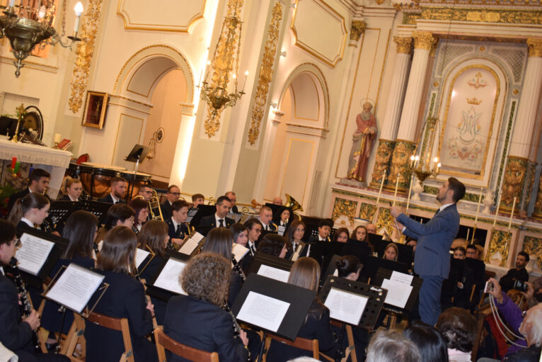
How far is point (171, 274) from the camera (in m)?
4.340
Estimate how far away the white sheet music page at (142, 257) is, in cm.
480.1
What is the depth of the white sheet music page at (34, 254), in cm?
404.7
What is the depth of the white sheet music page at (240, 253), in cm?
576.6
